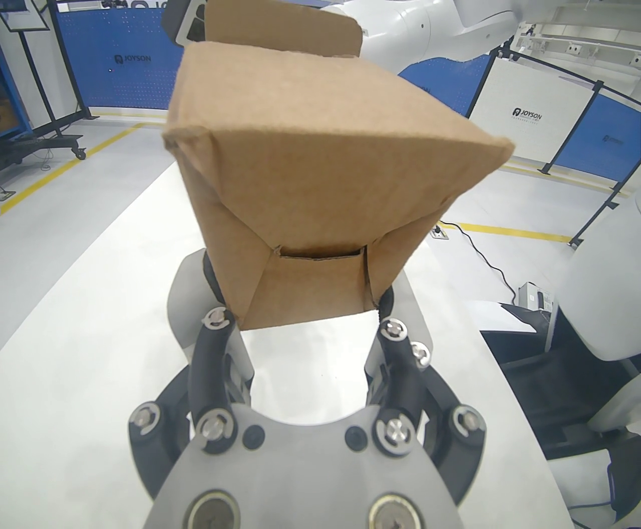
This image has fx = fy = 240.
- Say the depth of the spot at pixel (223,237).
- About 71 millimeters.
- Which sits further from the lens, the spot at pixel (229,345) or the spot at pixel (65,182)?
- The spot at pixel (65,182).
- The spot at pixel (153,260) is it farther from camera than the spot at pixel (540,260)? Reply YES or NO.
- NO.
